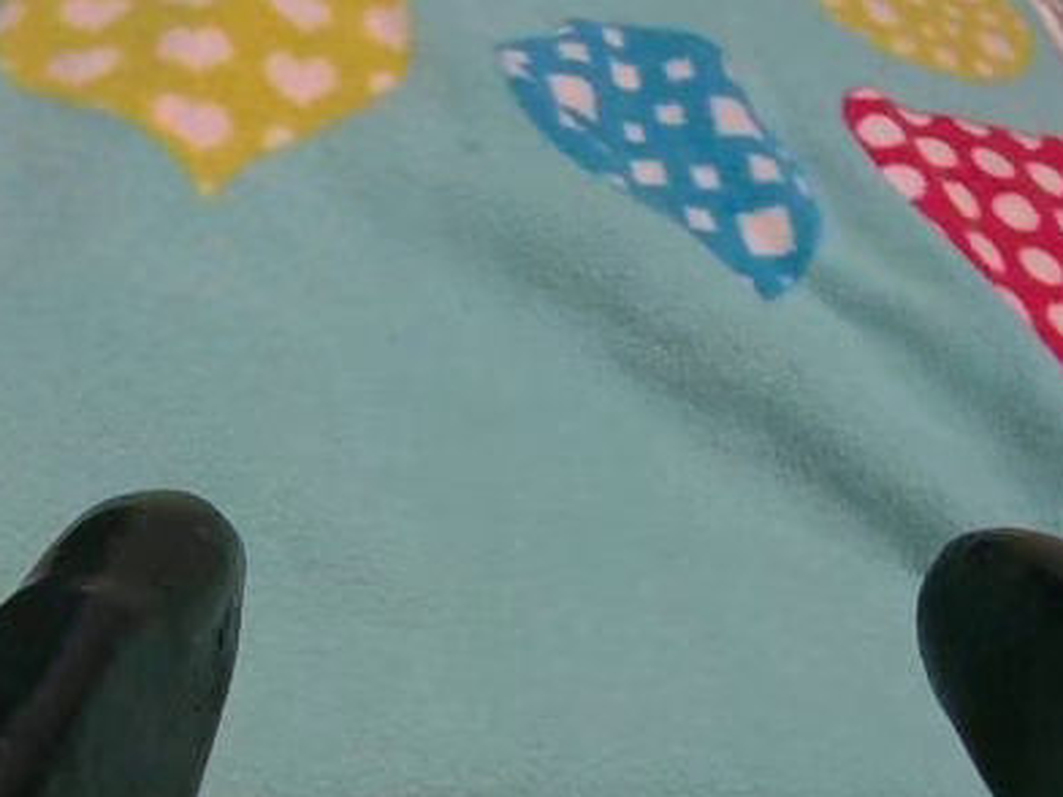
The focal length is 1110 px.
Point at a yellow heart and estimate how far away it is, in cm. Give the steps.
Pixel: (239, 44)
Opposite edges: (6, 74), (409, 42)
Apparent size = √((409 - 6)² + (74 - 42)²) = 404 px
Physical size ≈ 12.1 cm
Distance from the camera = focal length · physical size / apparent size = 1110 · 12.1 / 404 = 33.2 cm
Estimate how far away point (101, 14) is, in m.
0.327
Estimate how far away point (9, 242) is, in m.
0.266
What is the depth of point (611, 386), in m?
0.305
